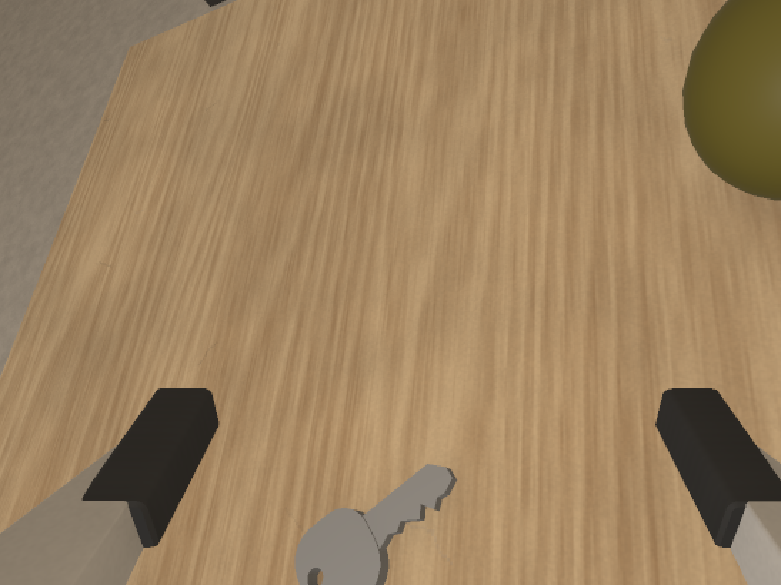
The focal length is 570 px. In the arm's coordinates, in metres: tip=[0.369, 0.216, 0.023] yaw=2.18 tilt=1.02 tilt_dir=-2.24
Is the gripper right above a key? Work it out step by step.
Key: at (363, 544)
Going straight down, the gripper lands at: (502, 447)
Error right in the image ≈ -0.030 m
Error up in the image ≈ -0.018 m
Image right, in the arm's axes = (cos(yaw), sin(yaw)) = (cos(2.18), sin(2.18)) = (-0.572, 0.820)
Image up, in the arm's axes = (-sin(yaw), cos(yaw)) = (-0.820, -0.572)
Move = error right * image right + error up * image up = -0.030 * (-0.572, 0.820) + (-0.018) * (-0.820, -0.572) = (0.032, -0.014) m
Goal = tip + move = (0.369, 0.216) + (0.032, -0.014) = (0.401, 0.202) m
Length of the move = sqrt(0.032^2 + (-0.014)^2) = 0.035 m
Lined up (within 0.02 m)? 0.035 >= 0.02, so no
